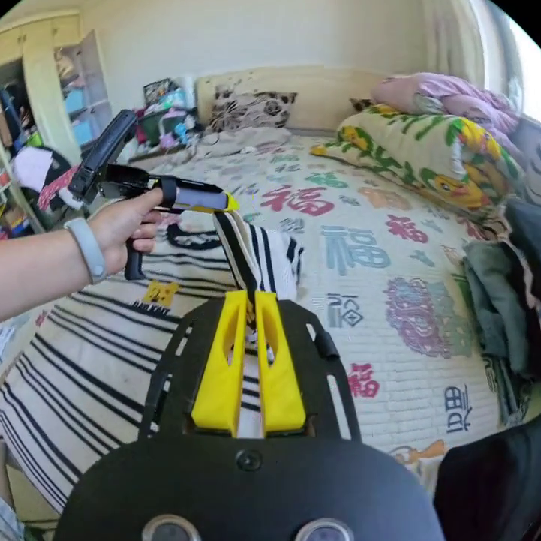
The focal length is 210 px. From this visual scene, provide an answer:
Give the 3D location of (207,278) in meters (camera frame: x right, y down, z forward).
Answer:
(-0.097, 0.010, 0.316)

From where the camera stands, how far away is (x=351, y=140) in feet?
2.608

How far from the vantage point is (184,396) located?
0.058 metres

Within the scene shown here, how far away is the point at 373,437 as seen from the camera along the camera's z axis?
0.498 feet

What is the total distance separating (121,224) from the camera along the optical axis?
0.548 feet

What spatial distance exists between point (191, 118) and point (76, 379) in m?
1.666

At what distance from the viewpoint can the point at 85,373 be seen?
192 millimetres

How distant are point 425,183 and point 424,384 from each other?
24.42 inches

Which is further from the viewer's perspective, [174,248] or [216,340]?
[174,248]

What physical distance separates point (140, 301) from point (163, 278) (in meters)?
0.055

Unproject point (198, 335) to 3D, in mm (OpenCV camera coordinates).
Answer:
(-30, 27, 82)

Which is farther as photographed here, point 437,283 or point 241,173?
point 241,173

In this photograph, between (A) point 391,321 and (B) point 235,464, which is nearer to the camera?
(B) point 235,464

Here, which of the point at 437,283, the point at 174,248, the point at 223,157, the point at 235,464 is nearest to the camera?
the point at 235,464

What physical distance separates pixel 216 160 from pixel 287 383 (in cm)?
102.6

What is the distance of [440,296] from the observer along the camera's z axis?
28.4 centimetres

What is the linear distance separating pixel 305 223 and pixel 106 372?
0.423 metres

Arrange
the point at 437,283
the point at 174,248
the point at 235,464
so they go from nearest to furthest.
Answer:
the point at 235,464, the point at 437,283, the point at 174,248

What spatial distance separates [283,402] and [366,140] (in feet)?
3.112

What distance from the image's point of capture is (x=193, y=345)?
0.077 m

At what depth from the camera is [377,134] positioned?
2.142 feet

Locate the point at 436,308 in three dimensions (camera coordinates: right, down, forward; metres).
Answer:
(0.257, 0.049, 0.266)

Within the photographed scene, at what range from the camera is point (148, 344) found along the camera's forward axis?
232mm
